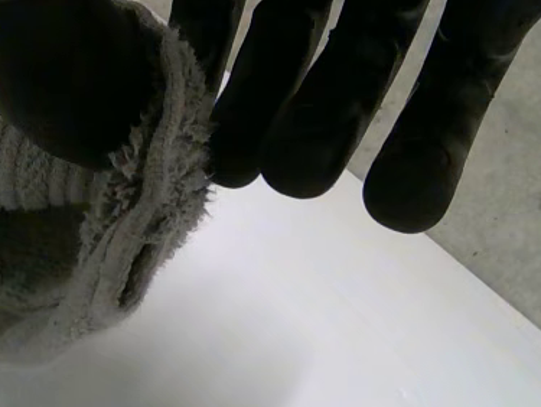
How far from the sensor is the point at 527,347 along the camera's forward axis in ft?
1.822

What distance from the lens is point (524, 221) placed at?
625 millimetres

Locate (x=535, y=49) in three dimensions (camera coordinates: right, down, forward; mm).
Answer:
(265, -153, 597)

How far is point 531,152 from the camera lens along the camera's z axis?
0.612 metres

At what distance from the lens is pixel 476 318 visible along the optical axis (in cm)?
54.5

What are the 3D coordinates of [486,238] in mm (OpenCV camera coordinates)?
(236, 40, 641)

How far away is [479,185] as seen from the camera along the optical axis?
635 mm

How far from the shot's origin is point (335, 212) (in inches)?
21.78

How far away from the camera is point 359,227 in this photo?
0.559 metres

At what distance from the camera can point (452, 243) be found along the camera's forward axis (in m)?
0.654

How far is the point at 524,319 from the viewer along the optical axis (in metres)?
0.619

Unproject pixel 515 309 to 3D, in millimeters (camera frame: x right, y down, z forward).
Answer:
(269, 118, 641)
